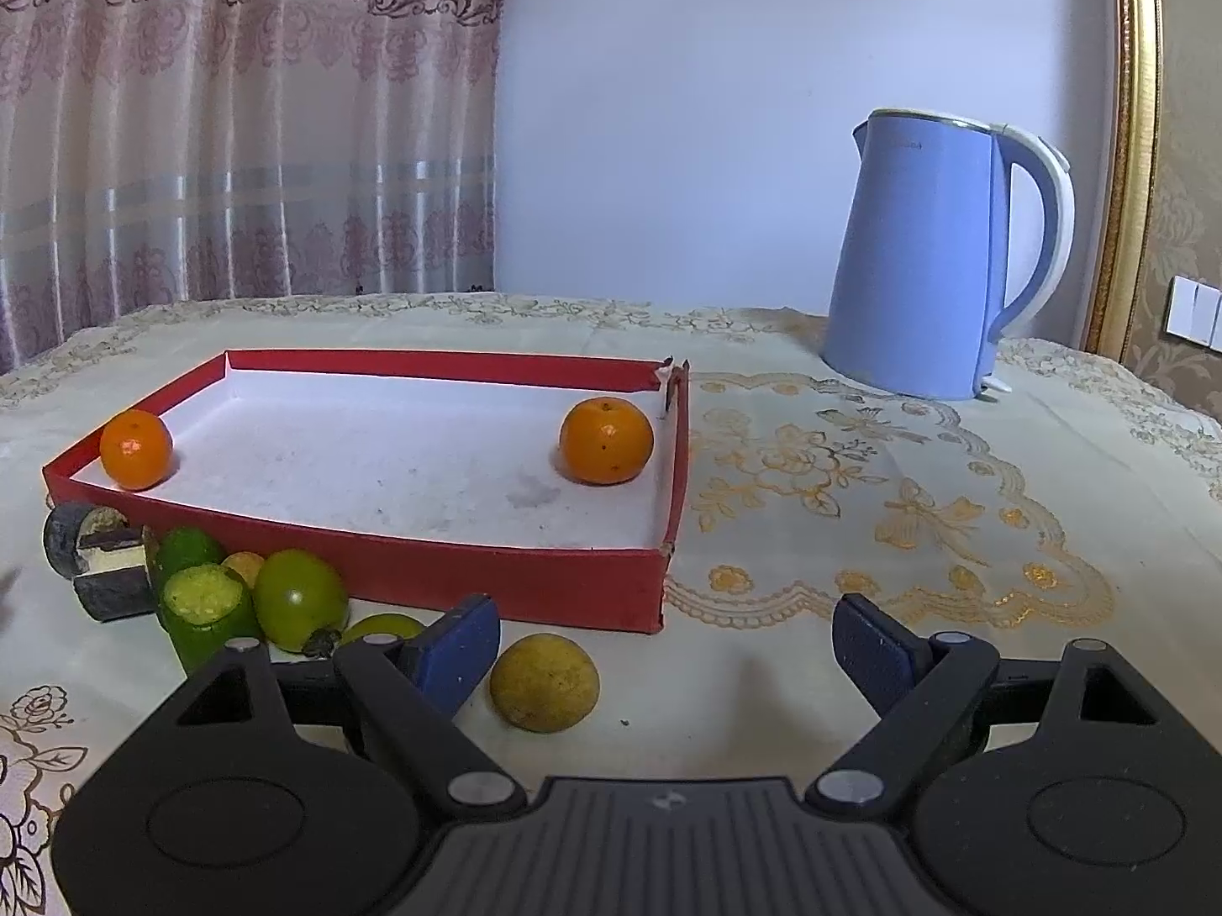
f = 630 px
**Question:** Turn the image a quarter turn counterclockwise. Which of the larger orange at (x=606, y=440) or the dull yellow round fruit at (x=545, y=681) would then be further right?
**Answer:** the dull yellow round fruit

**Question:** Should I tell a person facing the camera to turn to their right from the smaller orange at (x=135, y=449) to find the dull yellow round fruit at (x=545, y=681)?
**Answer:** no

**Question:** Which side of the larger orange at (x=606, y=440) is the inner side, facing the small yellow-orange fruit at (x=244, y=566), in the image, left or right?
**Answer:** left

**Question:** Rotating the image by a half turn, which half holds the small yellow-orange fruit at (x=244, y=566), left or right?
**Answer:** right

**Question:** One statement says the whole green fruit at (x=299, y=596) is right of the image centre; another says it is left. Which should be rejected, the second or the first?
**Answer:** the first

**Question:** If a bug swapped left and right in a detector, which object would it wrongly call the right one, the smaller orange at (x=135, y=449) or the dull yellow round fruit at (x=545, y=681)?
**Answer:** the smaller orange

